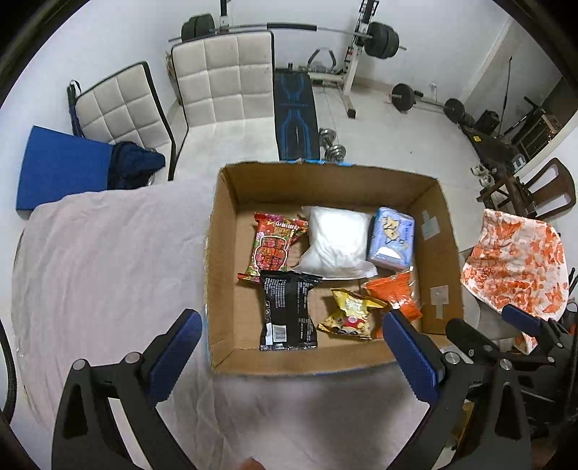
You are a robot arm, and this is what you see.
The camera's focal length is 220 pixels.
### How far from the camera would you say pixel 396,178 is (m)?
0.310 meters

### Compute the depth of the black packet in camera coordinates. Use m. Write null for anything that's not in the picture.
0.302 meters

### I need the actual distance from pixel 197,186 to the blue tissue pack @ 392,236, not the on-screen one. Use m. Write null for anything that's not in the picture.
0.370 meters

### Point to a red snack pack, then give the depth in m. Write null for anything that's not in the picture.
272,246, 0.331 meters

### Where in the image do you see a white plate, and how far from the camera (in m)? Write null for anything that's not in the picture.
null

